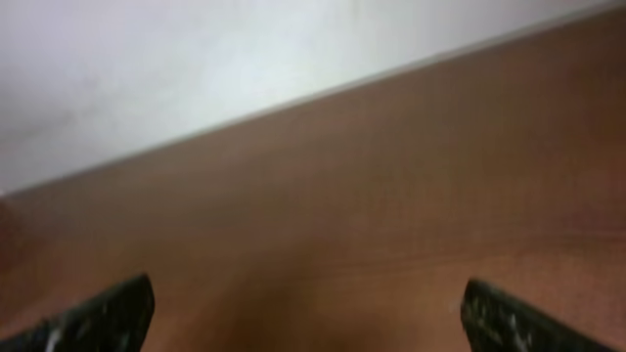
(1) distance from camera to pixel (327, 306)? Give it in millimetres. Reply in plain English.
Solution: Pixel (327, 306) sits about 266 mm away.
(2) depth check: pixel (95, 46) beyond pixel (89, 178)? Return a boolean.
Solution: false
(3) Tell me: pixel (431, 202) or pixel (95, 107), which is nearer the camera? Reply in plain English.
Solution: Pixel (431, 202) is in front.
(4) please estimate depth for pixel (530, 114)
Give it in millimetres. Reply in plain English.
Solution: Roughly 354 mm from the viewpoint.
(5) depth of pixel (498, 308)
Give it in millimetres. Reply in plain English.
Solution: Somewhere near 77 mm.
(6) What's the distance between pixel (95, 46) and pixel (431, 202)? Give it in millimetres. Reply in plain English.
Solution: Estimated: 661 mm.
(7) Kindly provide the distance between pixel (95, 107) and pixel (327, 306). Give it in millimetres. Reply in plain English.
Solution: Around 688 mm.
